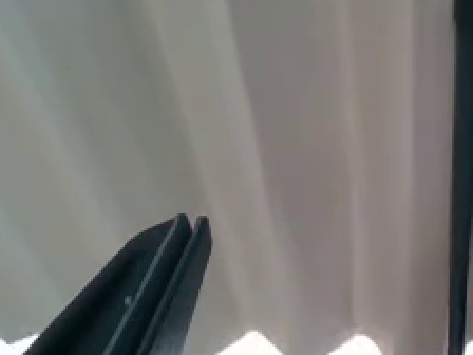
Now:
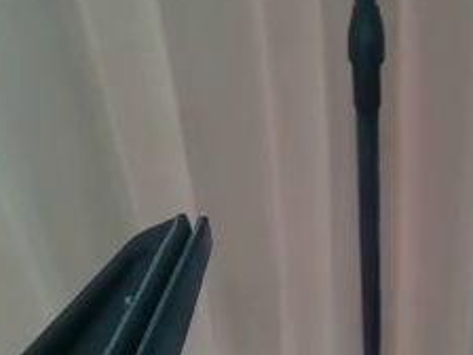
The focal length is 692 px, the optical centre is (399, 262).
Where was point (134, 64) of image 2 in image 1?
out of view
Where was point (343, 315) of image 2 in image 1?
[423, 236]
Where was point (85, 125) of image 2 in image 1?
[115, 11]
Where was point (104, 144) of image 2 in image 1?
[140, 34]
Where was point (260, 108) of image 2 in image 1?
out of view
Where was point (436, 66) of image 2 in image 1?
out of view
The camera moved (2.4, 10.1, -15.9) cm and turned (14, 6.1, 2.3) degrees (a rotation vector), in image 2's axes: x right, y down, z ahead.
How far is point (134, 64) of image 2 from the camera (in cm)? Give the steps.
Match in image 1: out of view, so can't triangulate
Depth ≈ 78.5 cm
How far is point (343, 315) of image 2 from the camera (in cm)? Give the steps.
Match in image 1: (423, 236)
Lens distortion: small
Corrected for the turn = (423, 236) rotated by (-14, -6.1, -2.3) degrees = (351, 408)
Parallax in y = 408 - 315 = 93 px
Pixels from centre = 408 - 262 = 146 px
Depth = (focal length × move down - pixels from centre × move ahead) / parallax = (692 × 10.1 - 146 × (-15.9)) / 93 = (6989.2 - (-2321.4)) / 93 = 9310.6 / 93 = 100.1 cm
